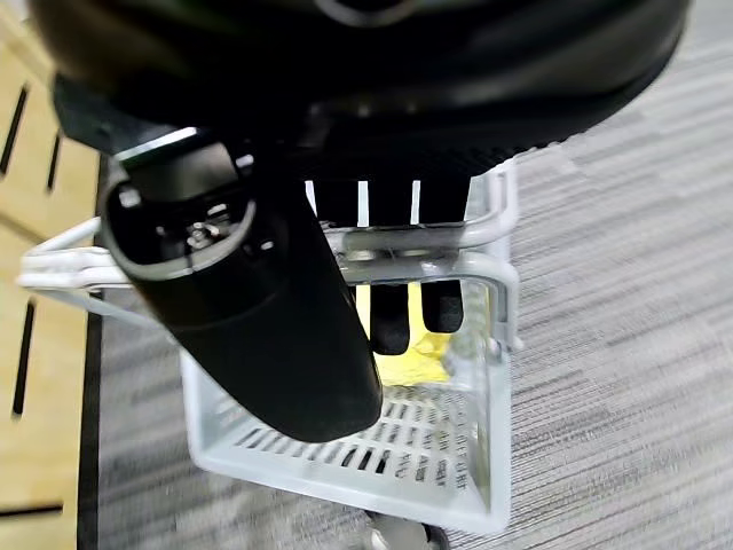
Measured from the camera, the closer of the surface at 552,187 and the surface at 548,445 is the surface at 548,445.
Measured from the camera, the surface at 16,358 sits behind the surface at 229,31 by 19 inches.
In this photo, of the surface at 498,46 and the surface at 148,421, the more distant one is the surface at 148,421.
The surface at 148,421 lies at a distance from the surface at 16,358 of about 9 inches.
